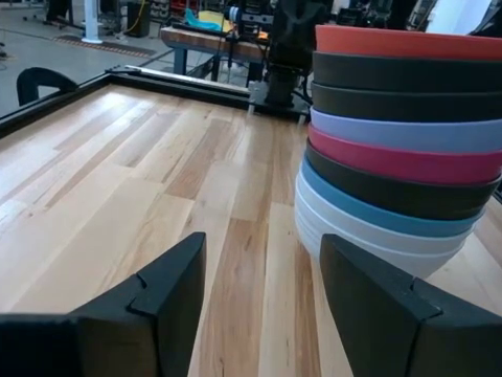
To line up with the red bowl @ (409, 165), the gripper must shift right.
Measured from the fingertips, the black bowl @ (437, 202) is 16.4 cm away.
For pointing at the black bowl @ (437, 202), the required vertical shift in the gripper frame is down.
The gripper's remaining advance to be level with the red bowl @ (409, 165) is 11.1 cm.
